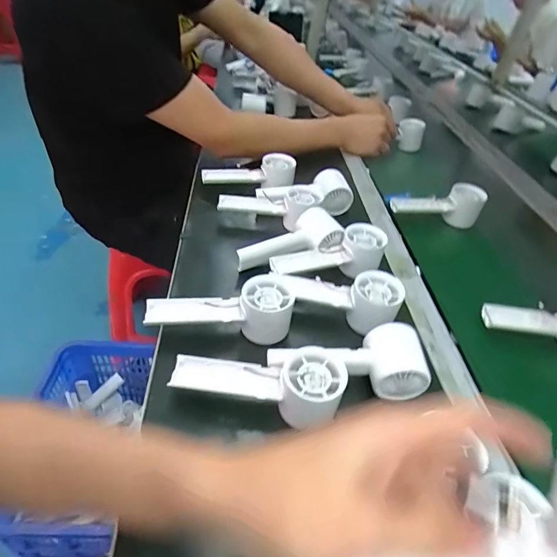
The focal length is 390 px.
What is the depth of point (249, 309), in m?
0.413
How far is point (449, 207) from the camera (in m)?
0.649
